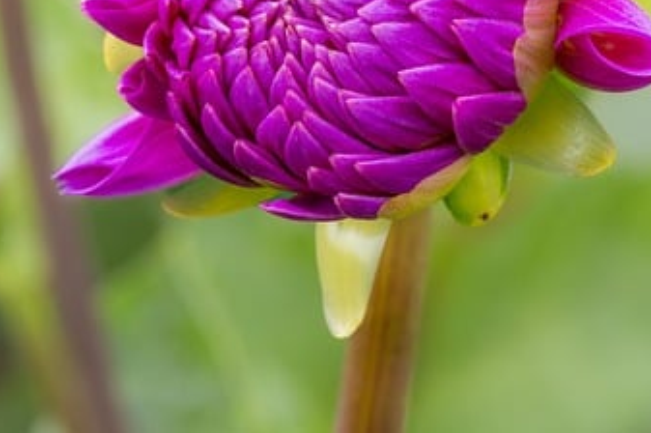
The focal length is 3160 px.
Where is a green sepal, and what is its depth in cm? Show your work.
Pixel: (557, 134)
Edges: (514, 122), (615, 149)
Span in pixels = sqrt((615 - 514)^2 + (149 - 122)^2) = 105 px
Physical span: about 1.0 cm
Depth = focal length * physical span / span in pixels = 3160 * 1.0 / 105 = 30.1 cm
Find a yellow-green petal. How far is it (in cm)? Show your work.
Pixel: (348, 269)
Edges: (339, 337), (356, 219)
Span in pixels = sqrt((356 - 339)^2 + (337 - 219)^2) = 119 px
Physical span: about 1.2 cm
Depth = focal length * physical span / span in pixels = 3160 * 1.2 / 119 = 31.9 cm
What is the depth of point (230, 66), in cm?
30.5
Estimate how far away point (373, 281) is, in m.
0.32
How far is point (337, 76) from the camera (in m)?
0.30
